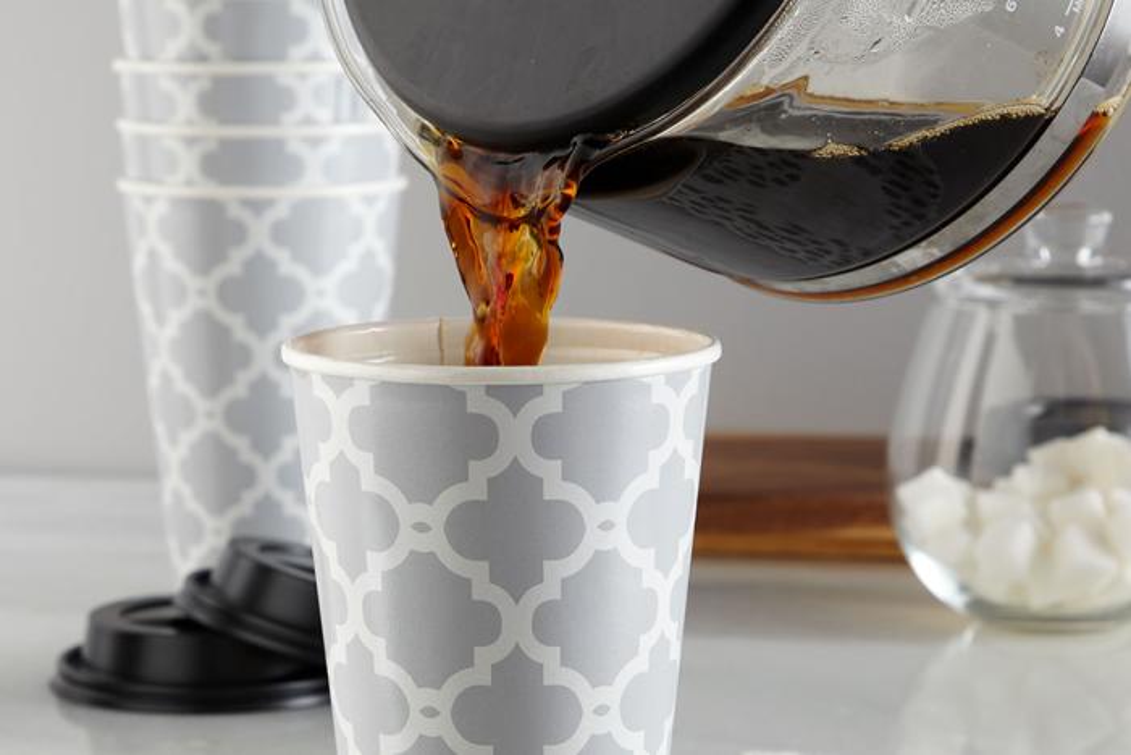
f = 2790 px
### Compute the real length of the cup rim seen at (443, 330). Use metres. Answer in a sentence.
Physically, the cup rim seen at (443, 330) is about 0.090 m in length.

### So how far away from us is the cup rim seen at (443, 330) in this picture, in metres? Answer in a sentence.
The distance from the camera to the cup rim seen at (443, 330) comes out to 0.602 m.

